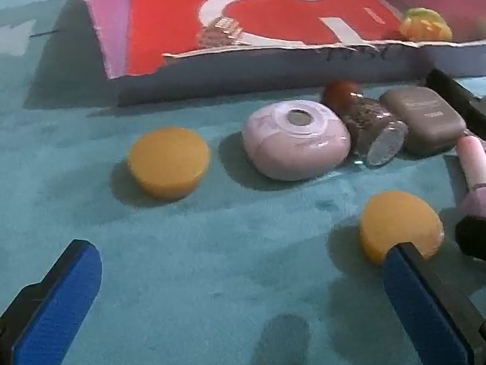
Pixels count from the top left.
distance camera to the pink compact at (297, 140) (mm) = 176
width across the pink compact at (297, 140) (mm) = 51
